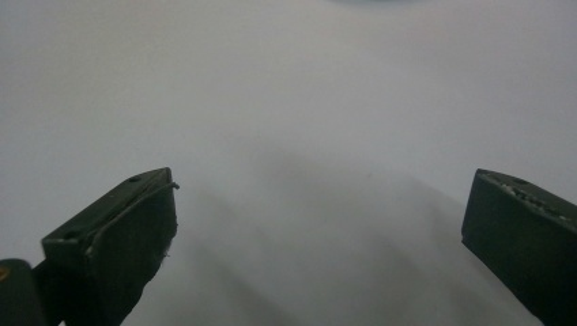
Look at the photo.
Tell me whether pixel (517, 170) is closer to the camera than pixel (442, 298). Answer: no
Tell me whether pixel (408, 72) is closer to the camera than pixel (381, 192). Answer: no
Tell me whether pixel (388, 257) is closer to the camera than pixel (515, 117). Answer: yes
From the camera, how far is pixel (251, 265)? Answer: 11.3 cm
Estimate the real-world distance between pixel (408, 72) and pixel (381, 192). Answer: 8.3 cm
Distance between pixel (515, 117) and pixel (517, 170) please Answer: 3.4 cm
